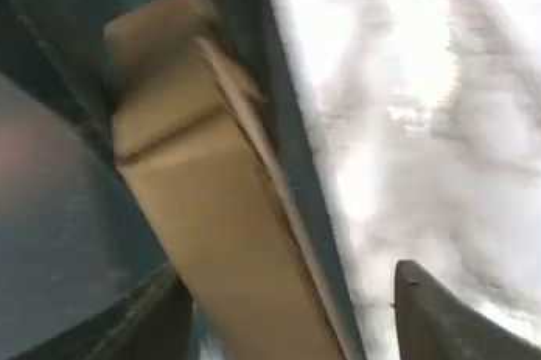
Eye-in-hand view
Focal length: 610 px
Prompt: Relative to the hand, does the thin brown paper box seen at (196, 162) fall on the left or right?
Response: Left

